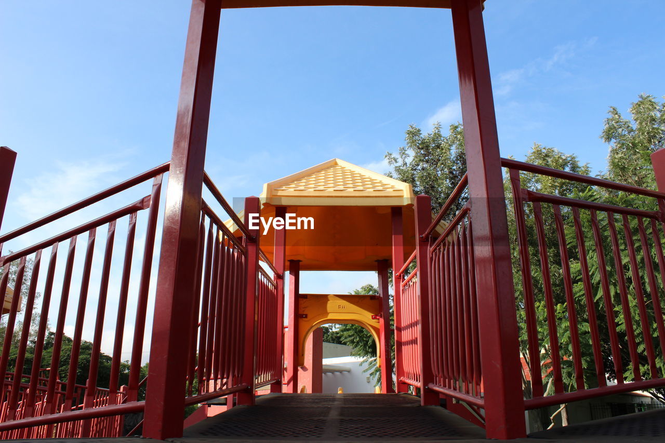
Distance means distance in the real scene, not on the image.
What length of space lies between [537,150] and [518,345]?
65.3 ft

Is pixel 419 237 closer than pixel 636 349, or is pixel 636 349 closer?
pixel 636 349

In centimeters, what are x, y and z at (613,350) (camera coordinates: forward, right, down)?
(223, 133, 61)

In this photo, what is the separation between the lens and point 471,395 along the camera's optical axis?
218 centimetres

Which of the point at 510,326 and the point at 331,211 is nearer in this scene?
the point at 510,326

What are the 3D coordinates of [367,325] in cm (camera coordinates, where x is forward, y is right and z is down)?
(826, 61, 182)

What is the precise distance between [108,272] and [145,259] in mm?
239

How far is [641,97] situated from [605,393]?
73.7ft

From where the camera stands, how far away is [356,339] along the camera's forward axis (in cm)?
2288

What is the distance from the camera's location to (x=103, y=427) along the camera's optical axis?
7.20m

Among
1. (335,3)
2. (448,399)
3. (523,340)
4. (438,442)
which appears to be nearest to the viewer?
(438,442)

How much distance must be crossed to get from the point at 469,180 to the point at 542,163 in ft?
61.2

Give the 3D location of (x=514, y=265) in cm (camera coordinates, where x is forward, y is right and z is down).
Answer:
(1471, 568, 136)

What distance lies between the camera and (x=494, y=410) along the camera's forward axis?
5.95 ft

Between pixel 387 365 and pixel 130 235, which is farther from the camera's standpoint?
pixel 387 365

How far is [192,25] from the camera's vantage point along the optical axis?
240 cm

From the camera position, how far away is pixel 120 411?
179cm

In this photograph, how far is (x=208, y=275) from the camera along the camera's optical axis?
2336 millimetres

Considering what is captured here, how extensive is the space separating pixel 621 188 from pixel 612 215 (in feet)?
0.56

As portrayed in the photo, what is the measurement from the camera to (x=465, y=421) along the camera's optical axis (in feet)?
7.90

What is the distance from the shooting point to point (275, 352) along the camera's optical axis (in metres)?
5.23

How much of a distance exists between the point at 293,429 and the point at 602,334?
11.9 m

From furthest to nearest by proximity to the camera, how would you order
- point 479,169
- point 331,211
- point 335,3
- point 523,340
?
point 523,340 > point 331,211 > point 335,3 > point 479,169
